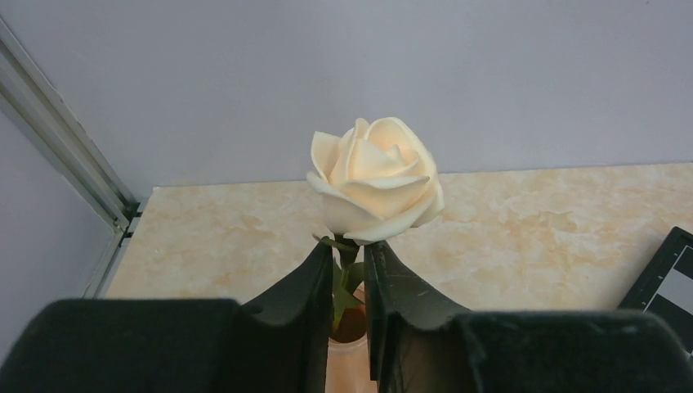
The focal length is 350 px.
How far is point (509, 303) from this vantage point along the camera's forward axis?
0.315 meters

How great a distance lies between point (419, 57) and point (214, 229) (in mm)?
273

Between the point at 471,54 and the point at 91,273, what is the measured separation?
46.7 cm

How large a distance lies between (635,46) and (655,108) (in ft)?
0.294

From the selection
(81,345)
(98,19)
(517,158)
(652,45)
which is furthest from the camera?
(517,158)

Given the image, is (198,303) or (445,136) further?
(445,136)

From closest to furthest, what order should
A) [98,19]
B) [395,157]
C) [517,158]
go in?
[395,157], [98,19], [517,158]

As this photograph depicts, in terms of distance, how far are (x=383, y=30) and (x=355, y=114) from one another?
87mm

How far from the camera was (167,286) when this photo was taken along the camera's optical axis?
13.29 inches

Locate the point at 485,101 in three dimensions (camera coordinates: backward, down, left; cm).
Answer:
(-35.7, -9.6, -13.6)

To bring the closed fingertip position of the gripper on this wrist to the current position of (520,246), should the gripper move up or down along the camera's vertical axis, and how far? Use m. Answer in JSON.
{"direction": "down", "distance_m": 0.030}

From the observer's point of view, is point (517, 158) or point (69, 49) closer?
point (69, 49)

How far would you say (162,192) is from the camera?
16.62 inches

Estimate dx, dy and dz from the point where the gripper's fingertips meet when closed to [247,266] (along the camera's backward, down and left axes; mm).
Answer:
(-201, 50, 104)

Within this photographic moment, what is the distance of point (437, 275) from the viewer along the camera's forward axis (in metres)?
0.335

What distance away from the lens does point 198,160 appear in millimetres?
400

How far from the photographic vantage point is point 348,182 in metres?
0.119

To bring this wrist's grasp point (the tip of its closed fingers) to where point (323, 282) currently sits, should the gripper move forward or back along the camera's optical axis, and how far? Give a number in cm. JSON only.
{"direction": "back", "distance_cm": 5.3}

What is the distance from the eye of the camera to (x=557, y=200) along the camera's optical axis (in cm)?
39.2

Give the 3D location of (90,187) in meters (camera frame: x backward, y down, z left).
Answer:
(-0.385, -0.011, 0.289)

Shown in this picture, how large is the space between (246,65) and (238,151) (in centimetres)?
10.4

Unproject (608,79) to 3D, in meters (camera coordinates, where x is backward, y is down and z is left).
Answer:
(-0.343, -0.115, -0.252)

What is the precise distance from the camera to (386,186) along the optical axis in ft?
0.396

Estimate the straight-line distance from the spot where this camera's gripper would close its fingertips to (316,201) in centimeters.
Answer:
25.7

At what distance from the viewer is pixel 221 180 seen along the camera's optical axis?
42.4cm

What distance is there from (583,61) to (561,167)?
0.137m

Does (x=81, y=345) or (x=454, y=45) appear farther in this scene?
(x=454, y=45)
